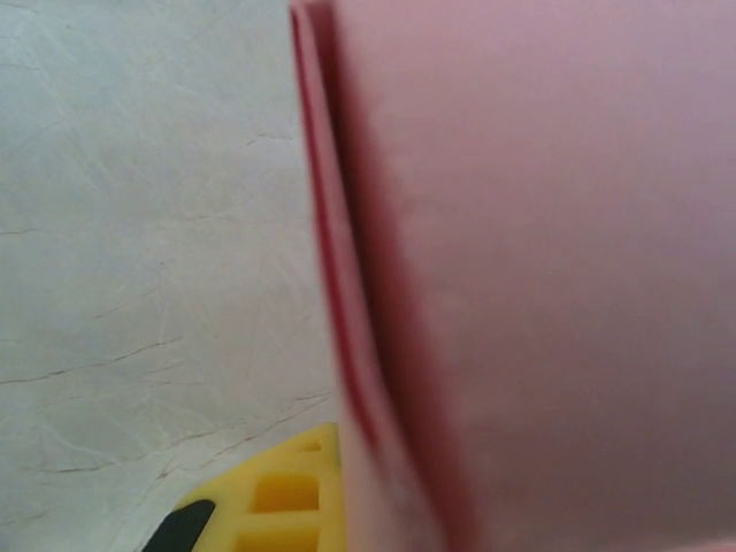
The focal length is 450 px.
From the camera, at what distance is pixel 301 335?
137mm

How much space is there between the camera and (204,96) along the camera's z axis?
0.434 ft

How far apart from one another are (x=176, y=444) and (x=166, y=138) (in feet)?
0.27

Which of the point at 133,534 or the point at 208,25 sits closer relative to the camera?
the point at 133,534

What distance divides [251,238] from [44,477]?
76 millimetres

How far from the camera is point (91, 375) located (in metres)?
0.11

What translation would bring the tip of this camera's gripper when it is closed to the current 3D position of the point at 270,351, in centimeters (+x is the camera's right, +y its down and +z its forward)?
(-2.7, -1.4, 3.8)

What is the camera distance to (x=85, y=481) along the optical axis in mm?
105

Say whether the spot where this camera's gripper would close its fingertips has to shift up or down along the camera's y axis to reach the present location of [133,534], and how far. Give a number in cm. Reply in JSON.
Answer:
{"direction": "down", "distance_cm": 2.7}

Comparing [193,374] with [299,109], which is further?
[299,109]

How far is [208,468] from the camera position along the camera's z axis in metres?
0.12

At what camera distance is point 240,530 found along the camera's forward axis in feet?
0.18

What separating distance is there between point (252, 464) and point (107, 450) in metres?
0.06

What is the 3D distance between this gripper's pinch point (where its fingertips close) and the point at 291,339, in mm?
50

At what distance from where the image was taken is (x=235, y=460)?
0.401ft

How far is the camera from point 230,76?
13.7 cm

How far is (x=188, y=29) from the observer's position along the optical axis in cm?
13.3

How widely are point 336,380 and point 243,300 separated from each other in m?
0.04

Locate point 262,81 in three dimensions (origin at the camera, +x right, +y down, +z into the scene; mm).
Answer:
(-31, -62, 142)

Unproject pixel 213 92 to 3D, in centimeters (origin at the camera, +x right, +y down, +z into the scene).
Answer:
(-4.4, -5.5, 13.4)

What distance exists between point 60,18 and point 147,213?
55 millimetres

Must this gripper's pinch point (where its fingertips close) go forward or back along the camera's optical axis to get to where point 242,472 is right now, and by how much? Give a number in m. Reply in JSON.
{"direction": "back", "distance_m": 0.023}

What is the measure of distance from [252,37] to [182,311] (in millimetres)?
89

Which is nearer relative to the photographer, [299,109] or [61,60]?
[61,60]

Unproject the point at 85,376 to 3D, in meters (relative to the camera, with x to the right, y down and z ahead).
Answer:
(-0.067, 0.024, 0.108)
